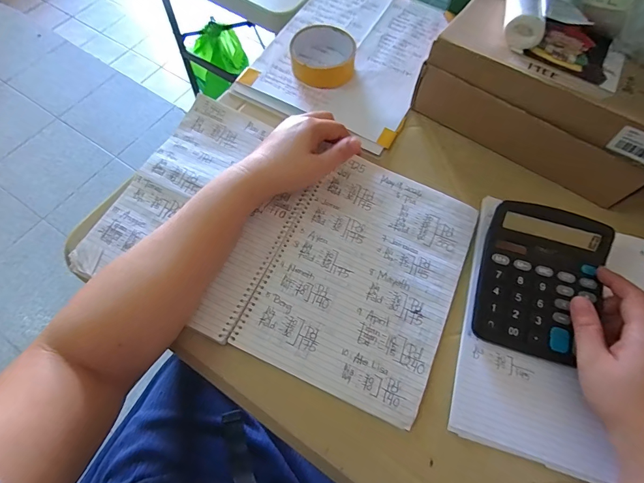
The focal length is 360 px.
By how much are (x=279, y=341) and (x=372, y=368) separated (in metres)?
0.092

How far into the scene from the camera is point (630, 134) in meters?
0.349

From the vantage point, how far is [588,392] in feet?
1.015

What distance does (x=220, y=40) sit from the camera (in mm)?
1143

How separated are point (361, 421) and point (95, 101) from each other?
1.544m

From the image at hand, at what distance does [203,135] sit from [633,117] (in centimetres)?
45.0

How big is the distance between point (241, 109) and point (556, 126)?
0.364 meters

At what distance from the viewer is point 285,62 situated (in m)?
0.502

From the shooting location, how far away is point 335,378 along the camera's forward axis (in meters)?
0.337

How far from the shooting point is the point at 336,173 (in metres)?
0.424

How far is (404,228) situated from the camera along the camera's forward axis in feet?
1.325

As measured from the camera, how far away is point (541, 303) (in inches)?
13.96

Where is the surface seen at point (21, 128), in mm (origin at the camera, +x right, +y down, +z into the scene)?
(-1065, -402, 1296)

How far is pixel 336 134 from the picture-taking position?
0.398 meters

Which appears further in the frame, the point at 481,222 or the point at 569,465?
the point at 481,222

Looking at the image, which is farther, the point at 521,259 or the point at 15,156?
the point at 15,156

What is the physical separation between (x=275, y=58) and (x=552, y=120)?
13.82 inches

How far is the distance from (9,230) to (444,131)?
1.286m

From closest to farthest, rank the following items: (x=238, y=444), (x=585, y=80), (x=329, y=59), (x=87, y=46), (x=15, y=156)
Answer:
(x=585, y=80), (x=238, y=444), (x=329, y=59), (x=15, y=156), (x=87, y=46)

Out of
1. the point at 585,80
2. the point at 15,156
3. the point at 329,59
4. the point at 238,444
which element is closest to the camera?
the point at 585,80

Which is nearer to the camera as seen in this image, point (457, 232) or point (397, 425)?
point (397, 425)

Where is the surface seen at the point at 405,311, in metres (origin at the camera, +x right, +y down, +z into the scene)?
(0.084, 0.070, 0.367)

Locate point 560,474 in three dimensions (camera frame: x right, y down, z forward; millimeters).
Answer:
(205, 200, 313)
